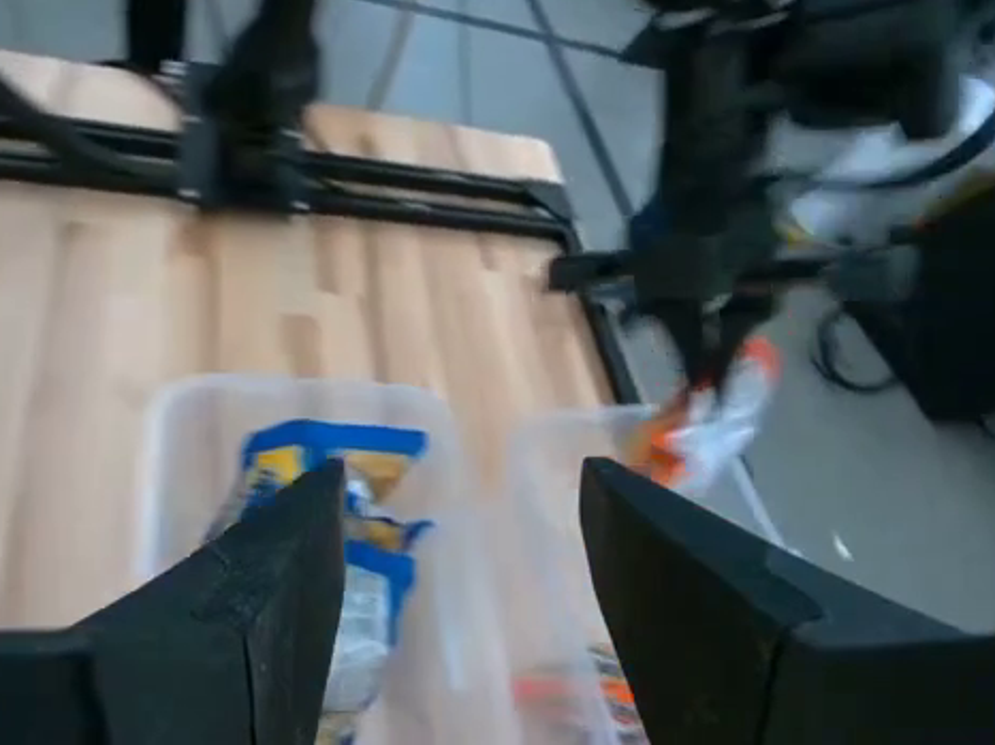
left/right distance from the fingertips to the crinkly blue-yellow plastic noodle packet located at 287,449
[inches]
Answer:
left 3.4 in
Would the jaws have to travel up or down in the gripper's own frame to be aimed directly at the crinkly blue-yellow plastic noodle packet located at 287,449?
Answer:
down
